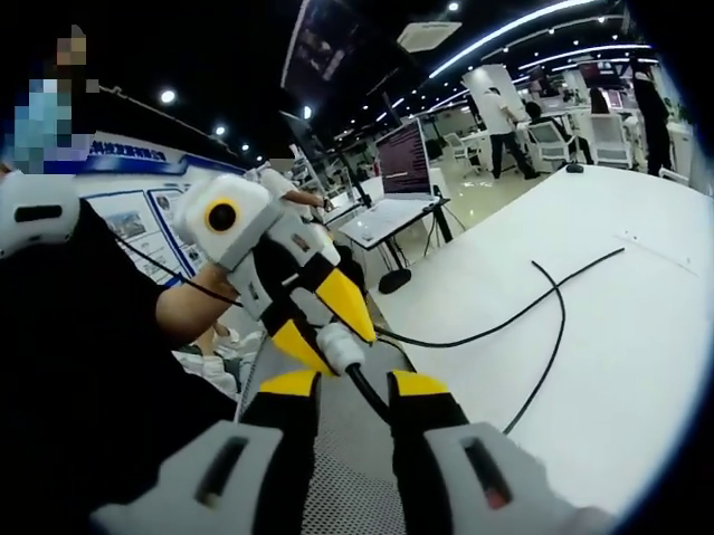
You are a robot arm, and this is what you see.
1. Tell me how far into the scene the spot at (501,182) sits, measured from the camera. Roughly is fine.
I'd estimate 3.3 m.
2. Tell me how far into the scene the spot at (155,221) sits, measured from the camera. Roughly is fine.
I'd estimate 1.4 m.
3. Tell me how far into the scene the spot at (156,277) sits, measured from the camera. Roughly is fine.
I'd estimate 1.3 m.
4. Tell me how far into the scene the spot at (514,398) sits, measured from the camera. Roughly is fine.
I'd estimate 0.2 m.
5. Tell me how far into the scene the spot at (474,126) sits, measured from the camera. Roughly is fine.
I'd estimate 4.4 m.
